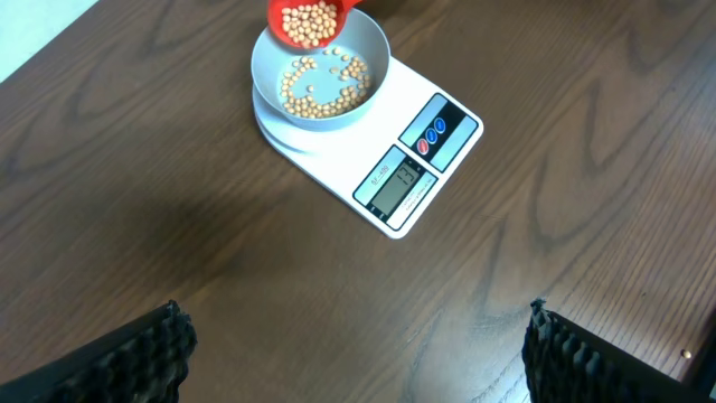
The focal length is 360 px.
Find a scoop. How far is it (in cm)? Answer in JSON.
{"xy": [308, 20], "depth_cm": 31.5}
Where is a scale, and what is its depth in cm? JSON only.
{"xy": [398, 168], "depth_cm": 34.7}
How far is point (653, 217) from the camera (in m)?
0.346
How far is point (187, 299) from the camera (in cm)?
33.5
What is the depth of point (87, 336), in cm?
32.8
